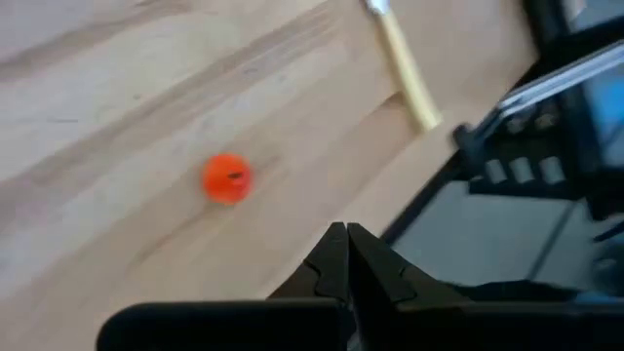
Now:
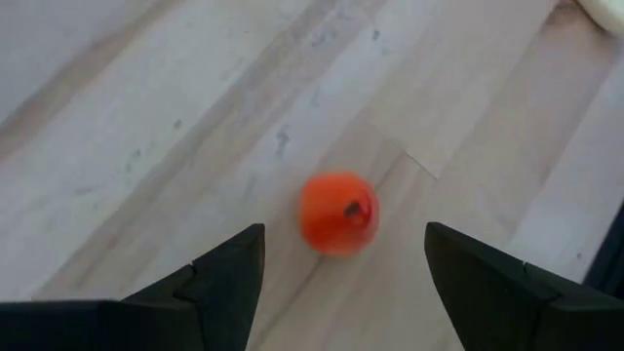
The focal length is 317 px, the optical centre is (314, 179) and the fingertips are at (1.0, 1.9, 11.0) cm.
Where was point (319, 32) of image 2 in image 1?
[248, 65]
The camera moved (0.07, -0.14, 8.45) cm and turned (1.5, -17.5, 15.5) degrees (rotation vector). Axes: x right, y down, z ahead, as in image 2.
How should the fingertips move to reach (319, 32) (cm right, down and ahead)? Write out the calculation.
In image 1: (248, 65)
Lens distortion: small
Without the rotation = (248, 65) rotated by (-1.5, 17.5, -15.5) degrees = (319, 86)
Parallax in y = 86 - 32 = 54 px
Pixels from centre = 86 - 179 = -93 px
Depth = (focal length * move down - pixels from centre * move ahead) / parallax = (317 * (-0.14) - (-93) * 8.45) / 54 = (-44.38 - (-785.85)) / 54 = 741.47 / 54 = 13.7 cm
Right of the camera = (x - centre x) * depth / focal length = (319 - 314) * 13.7 / 317 = 0.2 cm
Down from the camera = (y - centre y) * depth / focal length = (32 - 179) * 13.7 / 317 = -6.4 cm
Offset = (right, down, depth) - fingertips = (0.2, -6.4, 13.7) - (1.0, 1.9, 11.0) = (-0.8, -8.3, 2.7) cm
Between the fingers? no
